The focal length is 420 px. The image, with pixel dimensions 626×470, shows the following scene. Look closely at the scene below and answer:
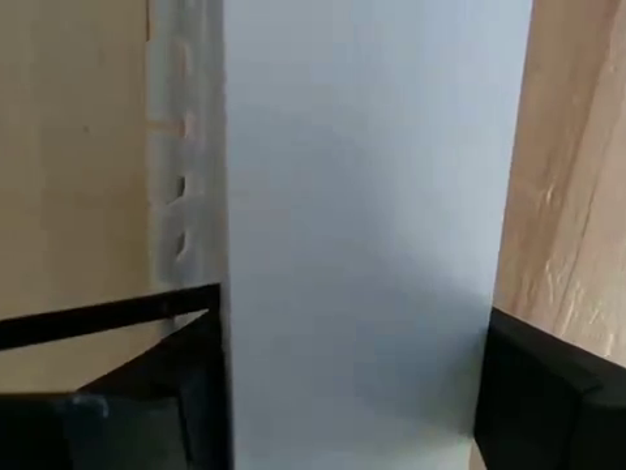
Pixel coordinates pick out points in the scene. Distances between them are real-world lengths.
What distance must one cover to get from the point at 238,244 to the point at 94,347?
0.086 meters

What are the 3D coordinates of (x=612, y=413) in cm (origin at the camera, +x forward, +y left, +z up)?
(5.3, -3.8, -2.2)

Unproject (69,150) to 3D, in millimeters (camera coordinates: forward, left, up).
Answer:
(113, 65, 23)

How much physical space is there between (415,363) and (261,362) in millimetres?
28

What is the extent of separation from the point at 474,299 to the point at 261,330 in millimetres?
38

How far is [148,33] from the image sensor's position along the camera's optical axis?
0.353 ft

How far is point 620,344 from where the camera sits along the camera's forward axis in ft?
0.481

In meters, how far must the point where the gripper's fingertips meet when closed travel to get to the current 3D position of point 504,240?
0.057

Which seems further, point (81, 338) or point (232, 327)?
point (81, 338)

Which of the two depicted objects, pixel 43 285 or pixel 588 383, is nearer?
pixel 588 383

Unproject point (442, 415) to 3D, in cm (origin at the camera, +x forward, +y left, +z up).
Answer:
(8.0, -2.5, -3.4)

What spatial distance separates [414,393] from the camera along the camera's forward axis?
7.8 cm

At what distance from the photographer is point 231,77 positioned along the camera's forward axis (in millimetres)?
64

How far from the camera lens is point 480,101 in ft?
0.225

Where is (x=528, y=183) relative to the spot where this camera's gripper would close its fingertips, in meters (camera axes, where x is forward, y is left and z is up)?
(0.019, -0.055, 0.034)

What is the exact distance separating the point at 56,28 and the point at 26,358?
9.4 cm

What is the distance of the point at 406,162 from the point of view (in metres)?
0.069

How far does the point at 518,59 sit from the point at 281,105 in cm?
3.9

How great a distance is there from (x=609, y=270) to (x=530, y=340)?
87mm

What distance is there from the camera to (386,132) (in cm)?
6.8

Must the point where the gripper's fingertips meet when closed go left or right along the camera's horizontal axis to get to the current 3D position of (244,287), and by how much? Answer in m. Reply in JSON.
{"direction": "left", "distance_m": 0.022}

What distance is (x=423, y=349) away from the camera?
0.076 m

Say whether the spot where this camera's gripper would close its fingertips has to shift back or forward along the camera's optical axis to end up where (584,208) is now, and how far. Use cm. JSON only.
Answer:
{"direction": "forward", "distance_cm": 2.3}

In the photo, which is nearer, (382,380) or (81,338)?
(382,380)

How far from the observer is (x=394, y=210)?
0.070 m
